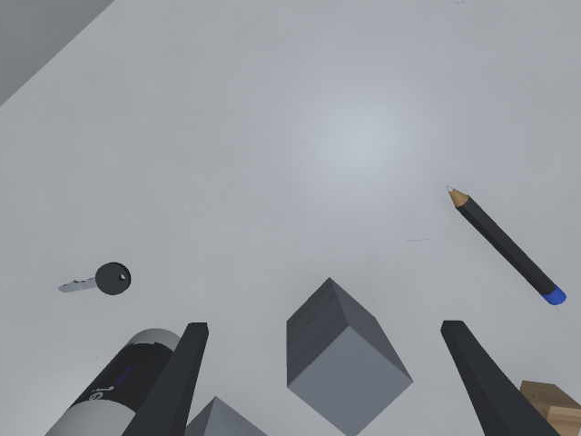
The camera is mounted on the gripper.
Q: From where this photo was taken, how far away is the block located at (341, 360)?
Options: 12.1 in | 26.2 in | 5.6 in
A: 5.6 in
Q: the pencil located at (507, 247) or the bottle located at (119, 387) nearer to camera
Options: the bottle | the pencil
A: the bottle
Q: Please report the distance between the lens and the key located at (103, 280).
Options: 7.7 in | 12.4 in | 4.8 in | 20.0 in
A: 7.7 in
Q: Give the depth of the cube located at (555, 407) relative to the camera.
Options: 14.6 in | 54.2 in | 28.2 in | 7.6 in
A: 7.6 in
